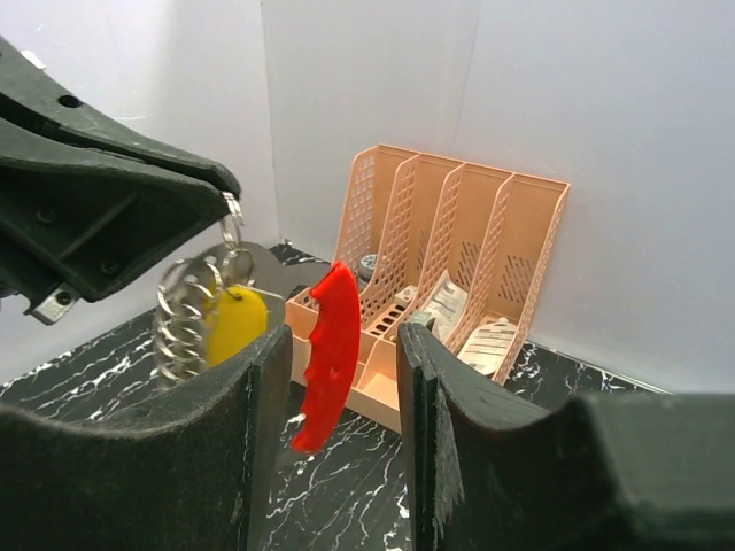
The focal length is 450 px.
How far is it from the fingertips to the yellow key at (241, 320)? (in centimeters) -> The yellow key at (241, 320) is 4.1 centimeters away.
